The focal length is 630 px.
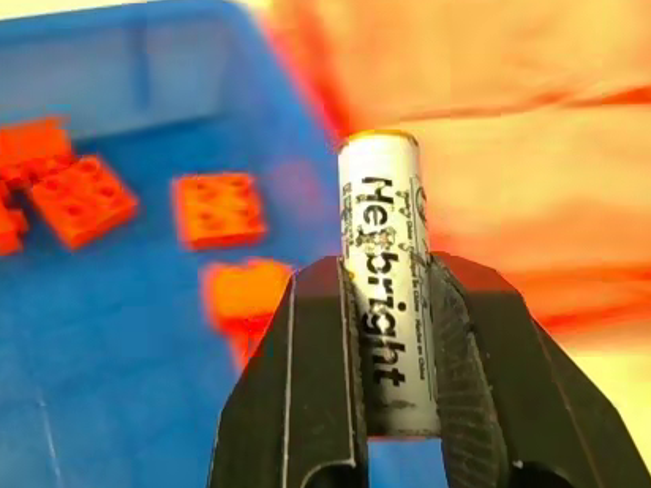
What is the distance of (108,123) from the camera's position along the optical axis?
0.272 m

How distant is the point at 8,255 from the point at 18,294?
0.018 m

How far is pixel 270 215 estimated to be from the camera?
26.4cm

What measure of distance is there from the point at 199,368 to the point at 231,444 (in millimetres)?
167

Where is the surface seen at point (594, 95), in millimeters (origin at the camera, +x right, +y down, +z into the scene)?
(120, -67, 283)

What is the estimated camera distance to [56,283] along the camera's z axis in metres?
0.230

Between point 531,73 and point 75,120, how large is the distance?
203 millimetres

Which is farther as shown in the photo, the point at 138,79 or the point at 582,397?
the point at 138,79

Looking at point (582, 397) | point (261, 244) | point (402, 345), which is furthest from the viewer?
point (261, 244)

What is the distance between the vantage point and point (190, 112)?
28.7cm

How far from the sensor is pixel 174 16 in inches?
9.87

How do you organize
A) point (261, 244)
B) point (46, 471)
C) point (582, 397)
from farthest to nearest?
point (261, 244), point (46, 471), point (582, 397)

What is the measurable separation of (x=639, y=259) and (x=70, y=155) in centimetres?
24.7

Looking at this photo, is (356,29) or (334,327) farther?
(356,29)

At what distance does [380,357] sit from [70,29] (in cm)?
20.7

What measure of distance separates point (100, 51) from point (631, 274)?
0.248 m

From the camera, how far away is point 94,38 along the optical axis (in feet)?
0.796

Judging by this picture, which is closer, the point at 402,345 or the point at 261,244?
the point at 402,345

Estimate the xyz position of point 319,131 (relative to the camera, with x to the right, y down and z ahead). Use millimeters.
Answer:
(-2, -40, 220)

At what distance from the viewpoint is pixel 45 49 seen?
0.774 ft

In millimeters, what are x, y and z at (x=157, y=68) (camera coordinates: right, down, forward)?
(-73, -77, 267)

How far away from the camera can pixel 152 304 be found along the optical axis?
0.768 feet

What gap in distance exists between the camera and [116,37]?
247 millimetres
